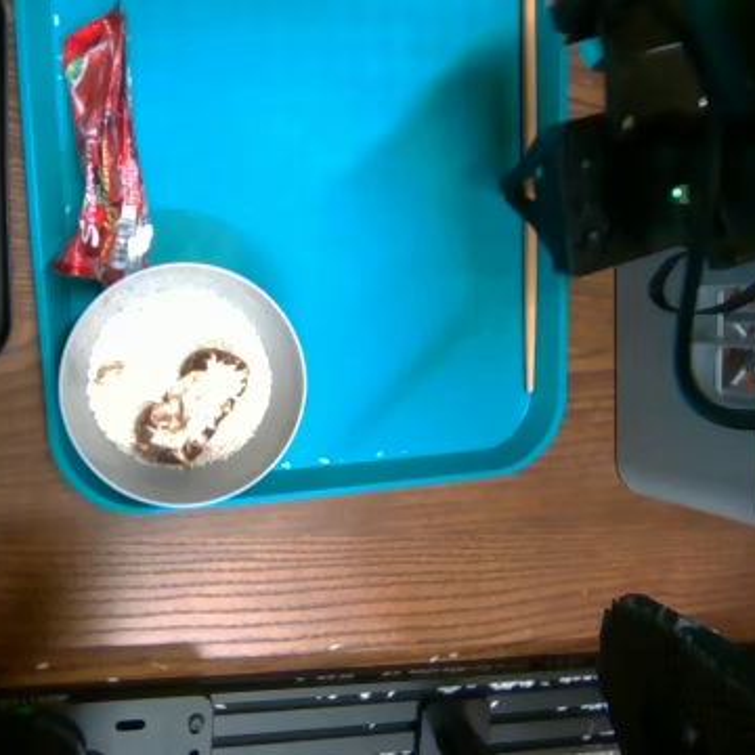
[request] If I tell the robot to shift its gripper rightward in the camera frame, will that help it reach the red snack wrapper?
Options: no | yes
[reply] no
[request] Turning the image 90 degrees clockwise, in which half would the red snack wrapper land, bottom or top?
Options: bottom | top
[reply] top
